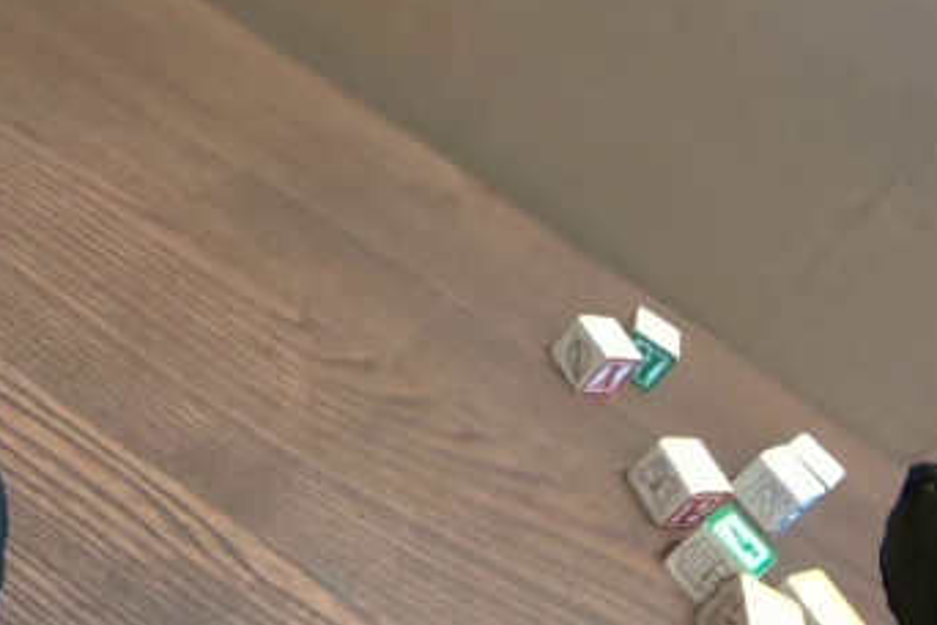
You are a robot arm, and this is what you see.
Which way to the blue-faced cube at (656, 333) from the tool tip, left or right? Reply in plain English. To bring the tool in line with the blue-faced cube at (656, 333), nudge it right.
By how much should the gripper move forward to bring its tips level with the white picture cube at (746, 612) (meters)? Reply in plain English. In the pointing direction, the distance still to close between the jaws and the white picture cube at (746, 612) is 0.170 meters.
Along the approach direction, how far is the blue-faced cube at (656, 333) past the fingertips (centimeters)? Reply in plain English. Looking down the gripper's axis, the fingertips are behind the blue-faced cube at (656, 333) by 35.1 centimeters.
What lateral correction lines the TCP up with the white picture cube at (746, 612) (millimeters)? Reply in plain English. Centering the tool tip on the white picture cube at (746, 612) calls for a sideways translation of 132 millimeters right.
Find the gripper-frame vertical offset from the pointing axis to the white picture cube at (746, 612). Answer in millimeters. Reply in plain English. The up/down move of the end effector in its own frame that lines it up with the white picture cube at (746, 612) is 226 millimeters down.
